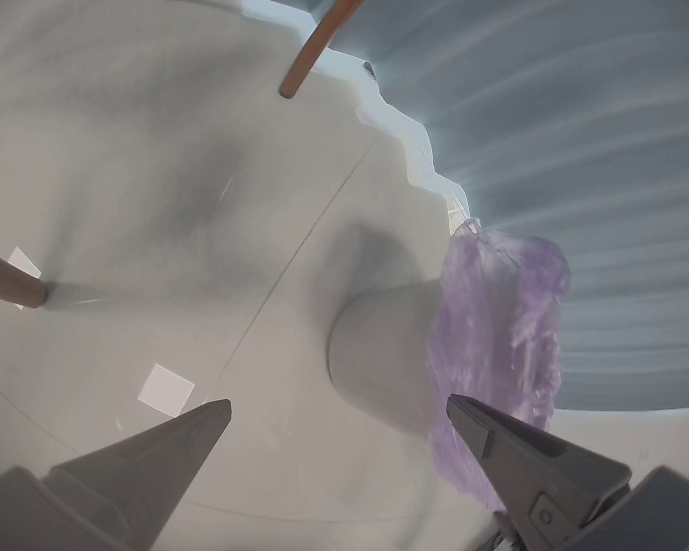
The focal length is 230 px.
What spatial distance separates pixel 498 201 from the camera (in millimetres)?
547

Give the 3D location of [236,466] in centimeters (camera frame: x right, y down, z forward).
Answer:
(-11.9, 21.3, 19.7)

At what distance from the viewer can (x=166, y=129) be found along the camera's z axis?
20.6 centimetres

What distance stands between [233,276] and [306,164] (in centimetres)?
19.7

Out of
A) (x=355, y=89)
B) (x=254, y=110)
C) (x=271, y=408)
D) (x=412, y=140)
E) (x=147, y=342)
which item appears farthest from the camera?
(x=412, y=140)

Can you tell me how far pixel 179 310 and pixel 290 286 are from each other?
12.9 cm

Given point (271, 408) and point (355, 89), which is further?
point (355, 89)

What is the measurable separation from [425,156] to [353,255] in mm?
392

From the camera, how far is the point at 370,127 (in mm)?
435

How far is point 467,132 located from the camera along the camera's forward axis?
0.442 meters

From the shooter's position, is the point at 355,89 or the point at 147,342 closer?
the point at 147,342

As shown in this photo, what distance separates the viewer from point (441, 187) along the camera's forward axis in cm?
58.4

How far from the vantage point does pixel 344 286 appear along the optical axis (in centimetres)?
33.7

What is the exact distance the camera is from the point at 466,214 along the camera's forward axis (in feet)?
2.069

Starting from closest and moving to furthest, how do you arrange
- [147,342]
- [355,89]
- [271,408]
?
[147,342]
[271,408]
[355,89]

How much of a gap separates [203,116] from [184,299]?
23.0 cm

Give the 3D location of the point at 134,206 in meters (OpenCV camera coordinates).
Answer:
(-0.212, -0.074, 0.182)

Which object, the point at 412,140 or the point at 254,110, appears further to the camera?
the point at 412,140

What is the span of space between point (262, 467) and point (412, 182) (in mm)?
571

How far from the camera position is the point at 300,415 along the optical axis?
260 millimetres

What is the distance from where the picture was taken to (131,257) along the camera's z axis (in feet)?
0.576

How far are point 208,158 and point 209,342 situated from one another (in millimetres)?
212

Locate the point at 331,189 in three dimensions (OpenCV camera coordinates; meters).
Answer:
(-0.019, -0.131, 0.346)
